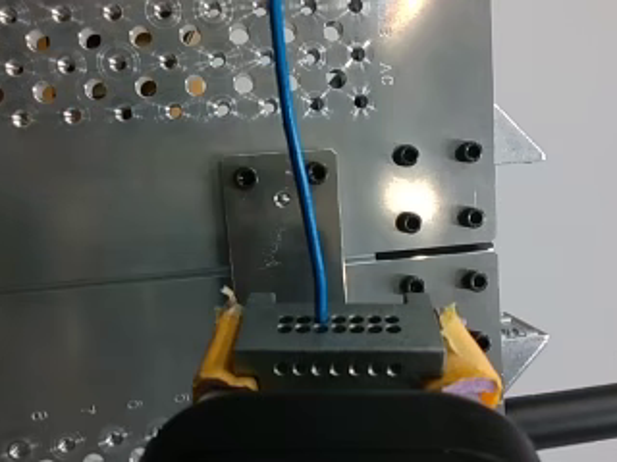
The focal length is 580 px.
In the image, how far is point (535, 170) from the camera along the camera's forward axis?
0.31 meters

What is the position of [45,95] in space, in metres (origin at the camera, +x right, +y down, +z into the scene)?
(-0.106, -0.055, 0.241)

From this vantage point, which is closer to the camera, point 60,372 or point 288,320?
point 288,320

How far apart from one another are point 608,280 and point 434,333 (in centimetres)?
25.4

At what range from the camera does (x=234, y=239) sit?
9.89 inches

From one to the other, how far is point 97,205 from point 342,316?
16.1 centimetres

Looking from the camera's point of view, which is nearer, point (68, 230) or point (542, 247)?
point (68, 230)

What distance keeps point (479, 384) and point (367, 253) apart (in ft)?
0.51

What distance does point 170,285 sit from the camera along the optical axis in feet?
0.83

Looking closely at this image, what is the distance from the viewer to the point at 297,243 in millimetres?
254

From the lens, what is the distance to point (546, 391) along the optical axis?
329mm

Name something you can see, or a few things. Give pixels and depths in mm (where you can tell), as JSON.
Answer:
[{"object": "small dark connector", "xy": [340, 341], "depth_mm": 112}, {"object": "blue cable", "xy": [301, 174]}]

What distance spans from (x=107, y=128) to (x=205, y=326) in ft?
0.31

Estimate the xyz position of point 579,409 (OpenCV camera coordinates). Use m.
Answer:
(0.152, 0.100, 0.321)

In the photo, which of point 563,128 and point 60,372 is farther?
point 563,128

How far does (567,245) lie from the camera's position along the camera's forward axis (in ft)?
1.04

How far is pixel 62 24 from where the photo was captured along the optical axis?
0.24 metres

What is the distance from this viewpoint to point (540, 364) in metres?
0.33
